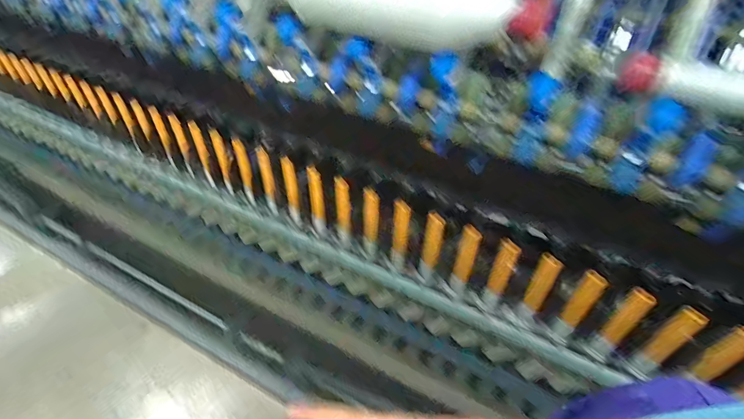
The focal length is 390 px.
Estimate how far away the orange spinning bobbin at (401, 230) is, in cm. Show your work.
Opposite edges: (402, 200), (401, 254)
Physical size: about 10.9 cm
Size in pixels = sqrt((402 - 401)^2 + (254 - 200)^2) = 54 px
Depth = focal length * physical size / size in pixels = 390 * 10.9 / 54 = 78.7 cm
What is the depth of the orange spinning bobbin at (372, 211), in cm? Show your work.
Opposite edges: (371, 188), (370, 241)
Physical size: about 10.9 cm
Size in pixels = sqrt((371 - 370)^2 + (241 - 188)^2) = 53 px
Depth = focal length * physical size / size in pixels = 390 * 10.9 / 53 = 80.2 cm
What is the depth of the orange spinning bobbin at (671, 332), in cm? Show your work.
Opposite edges: (645, 358), (699, 312)
Physical size: about 11.3 cm
Size in pixels = sqrt((699 - 645)^2 + (358 - 312)^2) = 71 px
Depth = focal length * physical size / size in pixels = 390 * 11.3 / 71 = 62.1 cm
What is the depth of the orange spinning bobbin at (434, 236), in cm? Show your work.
Opposite edges: (437, 213), (428, 267)
Physical size: about 10.7 cm
Size in pixels = sqrt((437 - 428)^2 + (267 - 213)^2) = 55 px
Depth = focal length * physical size / size in pixels = 390 * 10.7 / 55 = 75.9 cm
